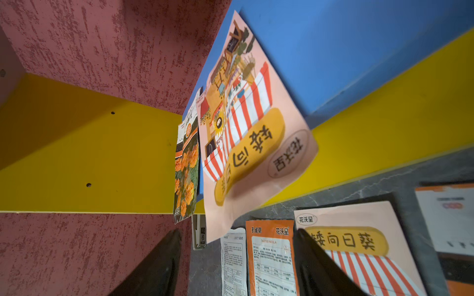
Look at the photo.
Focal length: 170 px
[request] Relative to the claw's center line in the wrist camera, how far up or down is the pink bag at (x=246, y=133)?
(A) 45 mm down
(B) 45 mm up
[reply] B
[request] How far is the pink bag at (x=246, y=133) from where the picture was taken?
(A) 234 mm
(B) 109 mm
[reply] B
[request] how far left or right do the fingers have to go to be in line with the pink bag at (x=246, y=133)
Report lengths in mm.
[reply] 7 mm right
